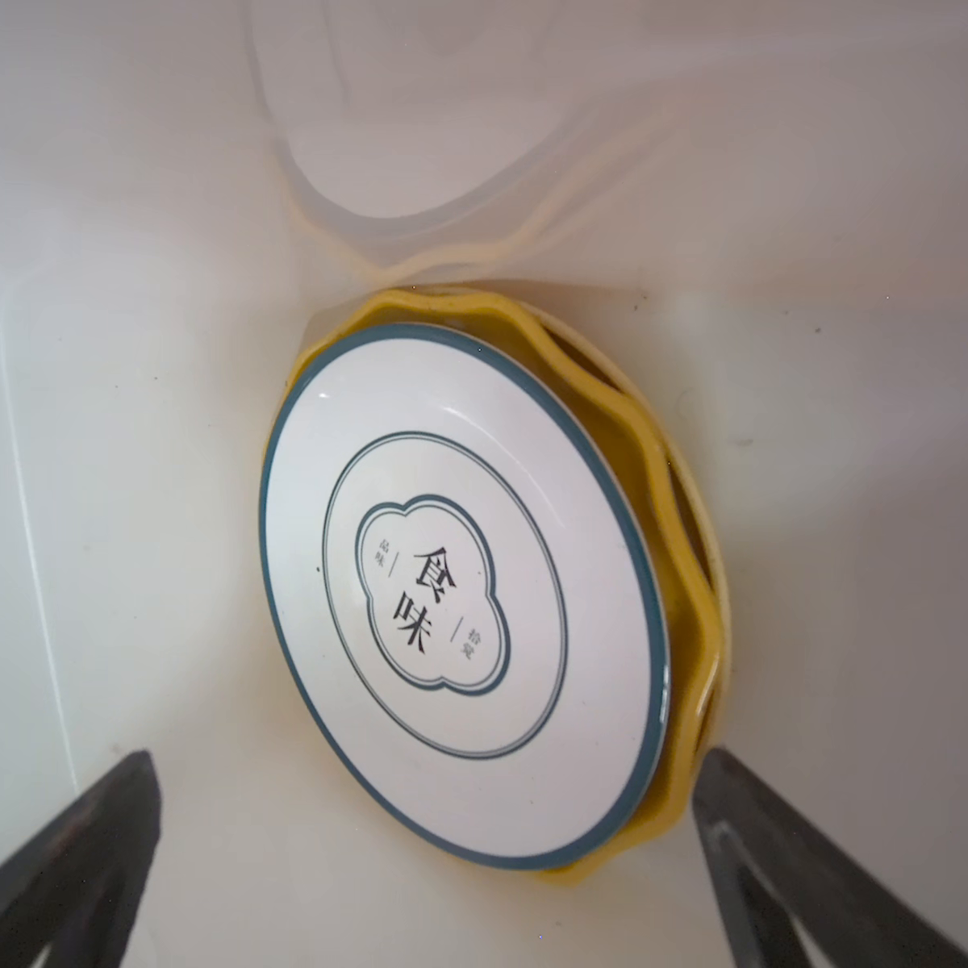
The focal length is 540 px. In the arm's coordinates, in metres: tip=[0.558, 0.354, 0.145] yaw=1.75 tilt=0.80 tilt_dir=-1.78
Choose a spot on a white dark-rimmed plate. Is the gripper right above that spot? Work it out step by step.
White dark-rimmed plate: at (465, 587)
Spot straight below the gripper: (610, 625)
Error right in the image ≈ -0.054 m
Error up in the image ≈ -0.006 m (as if seen from straight overhead; perspective puts the point's pixel above the landing spot)
Image right, in the arm's axes = (cos(yaw), sin(yaw)) = (cos(1.75), sin(1.75)) = (-0.178, 0.984)
Image up, in the arm's axes = (-sin(yaw), cos(yaw)) = (-0.984, -0.178)
Move = error right * image right + error up * image up = -0.054 * (-0.178, 0.984) + (-0.006) * (-0.984, -0.178) = (0.016, -0.052) m
New position = tip + move = (0.558, 0.354) + (0.016, -0.052) = (0.574, 0.302) m
Length of the move = sqrt(0.016^2 + (-0.052)^2) = 0.054 m
Lined up (within 0.02 m)? 0.054 >= 0.02, so no
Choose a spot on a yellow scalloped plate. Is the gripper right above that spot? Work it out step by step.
Yellow scalloped plate: at (678, 587)
Spot straight below the gripper: (610, 625)
Error right in the image ≈ 0.017 m
Error up in the image ≈ 0.015 m
Image right, in the arm's axes = (cos(yaw), sin(yaw)) = (cos(1.75), sin(1.75)) = (-0.178, 0.984)
Image up, in the arm's axes = (-sin(yaw), cos(yaw)) = (-0.984, -0.178)
Move = error right * image right + error up * image up = 0.017 * (-0.178, 0.984) + 0.015 * (-0.984, -0.178) = (-0.018, 0.014) m
New position = tip + move = (0.558, 0.354) + (-0.018, 0.014) = (0.540, 0.368) m
Length of the move = sqrt((-0.018)^2 + 0.014^2) = 0.023 m
Lined up (within 0.02 m)? 0.023 >= 0.02, so no
